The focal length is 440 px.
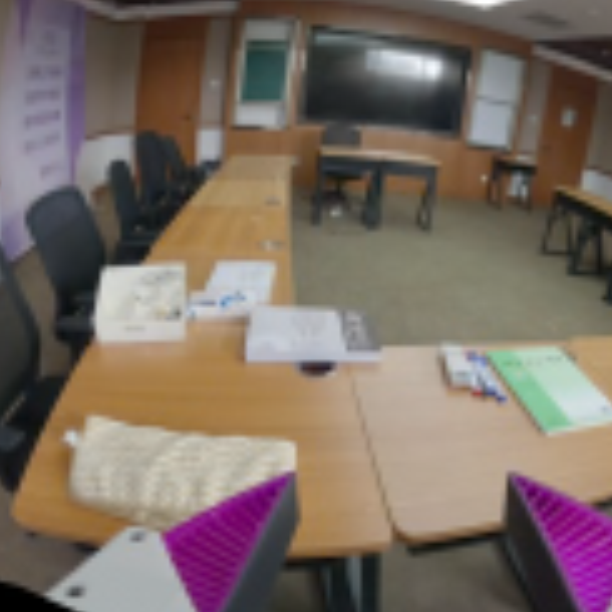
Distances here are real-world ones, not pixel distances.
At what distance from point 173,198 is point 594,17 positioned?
4.334 m

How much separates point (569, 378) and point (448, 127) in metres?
5.748

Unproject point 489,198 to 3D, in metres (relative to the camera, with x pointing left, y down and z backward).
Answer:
(-2.748, -1.693, -6.191)

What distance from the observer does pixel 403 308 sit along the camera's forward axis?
2840mm

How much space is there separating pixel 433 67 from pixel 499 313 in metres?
4.170

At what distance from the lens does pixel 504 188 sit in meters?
6.043

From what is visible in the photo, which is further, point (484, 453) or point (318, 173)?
point (318, 173)

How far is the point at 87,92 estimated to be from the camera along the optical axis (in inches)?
167.38

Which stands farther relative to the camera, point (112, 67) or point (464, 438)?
point (112, 67)

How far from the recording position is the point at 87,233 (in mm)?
1752

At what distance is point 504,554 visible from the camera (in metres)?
1.173

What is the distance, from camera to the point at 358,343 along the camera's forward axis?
0.928 metres

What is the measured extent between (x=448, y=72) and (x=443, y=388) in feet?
19.248

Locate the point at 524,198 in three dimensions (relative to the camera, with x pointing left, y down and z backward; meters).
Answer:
(-3.368, -1.751, -6.177)

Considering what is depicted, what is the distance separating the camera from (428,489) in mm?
601

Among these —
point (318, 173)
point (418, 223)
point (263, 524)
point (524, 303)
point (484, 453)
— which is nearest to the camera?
point (263, 524)

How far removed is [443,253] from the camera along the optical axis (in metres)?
3.861

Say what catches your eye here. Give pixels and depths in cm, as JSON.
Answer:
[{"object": "green sheet", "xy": [554, 388], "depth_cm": 80.8}, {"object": "box", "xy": [147, 298], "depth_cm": 96.9}, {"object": "dark screen", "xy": [373, 82], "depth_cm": 535.6}]
